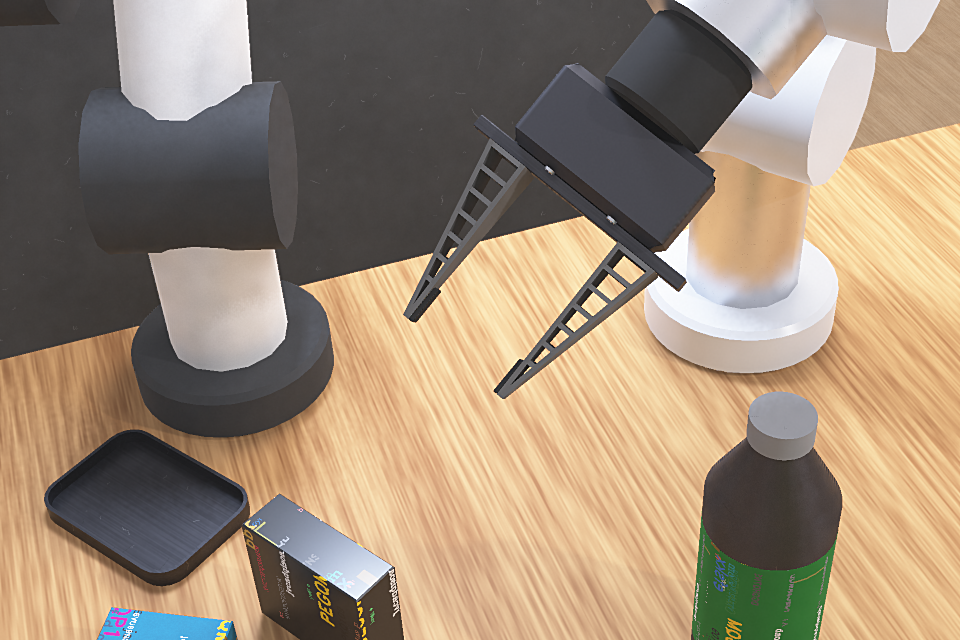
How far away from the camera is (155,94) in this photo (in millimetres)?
749

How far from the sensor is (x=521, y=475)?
2.673 feet

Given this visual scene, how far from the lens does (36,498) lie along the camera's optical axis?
81.8cm

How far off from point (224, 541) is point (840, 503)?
348 mm

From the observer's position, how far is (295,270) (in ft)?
4.598

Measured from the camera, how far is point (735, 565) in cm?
63.4

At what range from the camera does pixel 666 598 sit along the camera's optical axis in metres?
0.741

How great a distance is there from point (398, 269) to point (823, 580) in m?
0.421

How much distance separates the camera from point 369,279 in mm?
964

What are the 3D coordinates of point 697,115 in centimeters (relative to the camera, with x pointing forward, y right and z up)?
(56.9, 8.9, 8.4)

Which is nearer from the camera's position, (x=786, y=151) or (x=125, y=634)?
(x=125, y=634)

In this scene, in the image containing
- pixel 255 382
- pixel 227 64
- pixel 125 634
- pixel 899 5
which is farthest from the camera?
pixel 255 382

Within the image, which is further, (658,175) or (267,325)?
(267,325)

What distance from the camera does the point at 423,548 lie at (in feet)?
2.544

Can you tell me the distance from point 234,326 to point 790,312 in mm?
342

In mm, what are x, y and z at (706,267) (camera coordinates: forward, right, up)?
(862, 141, 33)

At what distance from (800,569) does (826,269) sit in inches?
12.33
